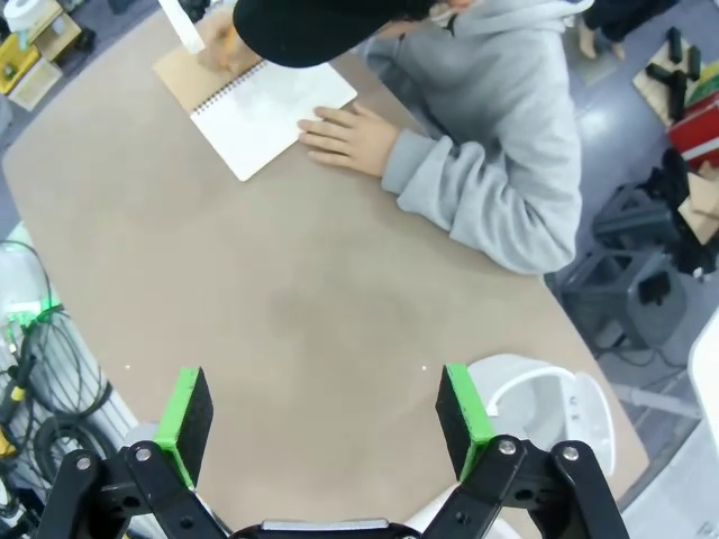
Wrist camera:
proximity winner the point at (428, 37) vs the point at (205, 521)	The point at (205, 521).
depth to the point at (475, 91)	51.2 cm.
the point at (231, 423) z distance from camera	52.8 cm.
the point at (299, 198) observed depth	54.7 cm.
